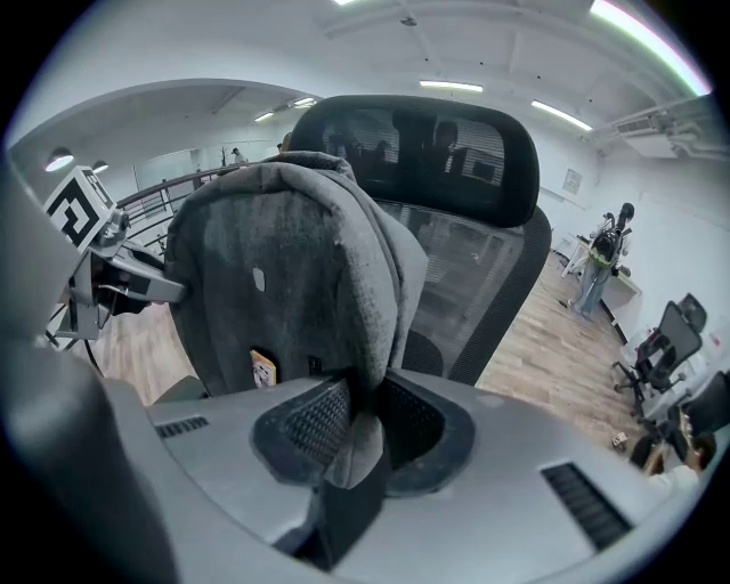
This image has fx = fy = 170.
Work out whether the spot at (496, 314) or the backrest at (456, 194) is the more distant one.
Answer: The spot at (496, 314).
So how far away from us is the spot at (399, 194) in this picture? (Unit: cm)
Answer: 24.8 cm.
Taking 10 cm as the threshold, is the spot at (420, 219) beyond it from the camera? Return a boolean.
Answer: True
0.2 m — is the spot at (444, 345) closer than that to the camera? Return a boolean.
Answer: False
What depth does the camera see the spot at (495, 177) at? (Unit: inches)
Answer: 7.0 in.
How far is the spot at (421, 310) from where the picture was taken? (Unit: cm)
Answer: 28.9 cm.
